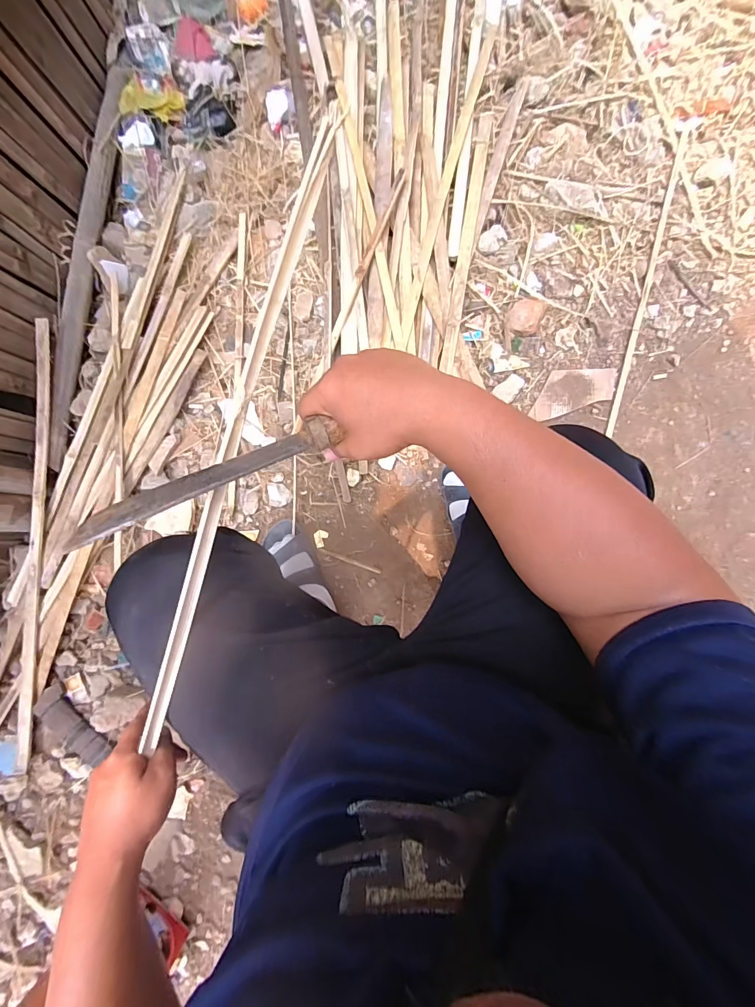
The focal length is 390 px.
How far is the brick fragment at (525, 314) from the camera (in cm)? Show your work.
Opposite edges: (505, 317), (543, 316)
Physical size: about 7.6 cm
Size in the image = sqrt((543 - 505)^2 + (317 - 316)^2) = 38 px
Depth = focal length * physical size / size in the image = 390 * 7.6 / 38 = 78.0 cm
